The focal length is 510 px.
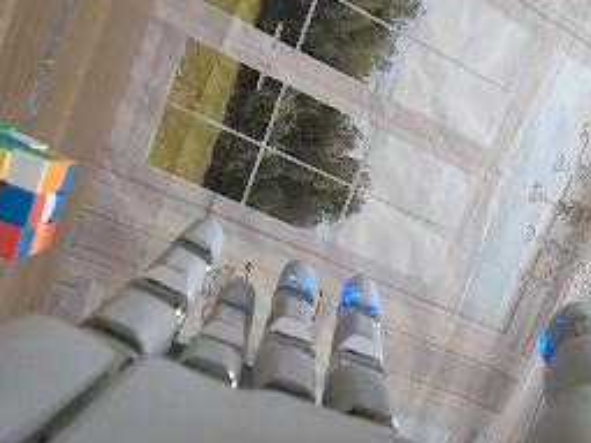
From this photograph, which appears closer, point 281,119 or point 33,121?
point 33,121

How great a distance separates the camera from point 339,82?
68.4cm

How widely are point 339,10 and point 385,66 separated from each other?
0.283 feet

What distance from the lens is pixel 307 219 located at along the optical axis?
2.301 feet

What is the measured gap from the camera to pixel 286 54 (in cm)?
67.5

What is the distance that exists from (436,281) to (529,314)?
0.161 meters

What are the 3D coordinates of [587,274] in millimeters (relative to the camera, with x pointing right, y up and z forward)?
(452, -76, 750)

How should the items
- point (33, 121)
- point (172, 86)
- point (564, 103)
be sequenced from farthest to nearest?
1. point (564, 103)
2. point (172, 86)
3. point (33, 121)

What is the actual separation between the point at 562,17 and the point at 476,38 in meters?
0.128

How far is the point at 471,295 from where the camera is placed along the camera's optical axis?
2.427ft

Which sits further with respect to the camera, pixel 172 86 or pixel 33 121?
pixel 172 86

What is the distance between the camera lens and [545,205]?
73.6cm

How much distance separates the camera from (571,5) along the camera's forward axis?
698 mm

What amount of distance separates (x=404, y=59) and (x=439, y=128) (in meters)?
0.097

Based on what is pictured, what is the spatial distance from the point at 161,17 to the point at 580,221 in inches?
24.91

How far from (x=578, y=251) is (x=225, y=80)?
55.6cm

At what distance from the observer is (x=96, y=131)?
23.68 inches

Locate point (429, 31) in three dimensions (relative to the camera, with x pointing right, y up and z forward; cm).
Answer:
(18.0, 22.9, 68.5)

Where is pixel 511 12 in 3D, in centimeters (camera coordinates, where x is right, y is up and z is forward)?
(29.2, 25.7, 69.1)

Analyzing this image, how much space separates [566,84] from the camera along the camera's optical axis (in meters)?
0.714

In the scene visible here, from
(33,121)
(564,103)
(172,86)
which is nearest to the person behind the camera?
(33,121)

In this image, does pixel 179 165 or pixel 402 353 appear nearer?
pixel 179 165

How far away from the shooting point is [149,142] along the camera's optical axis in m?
0.669
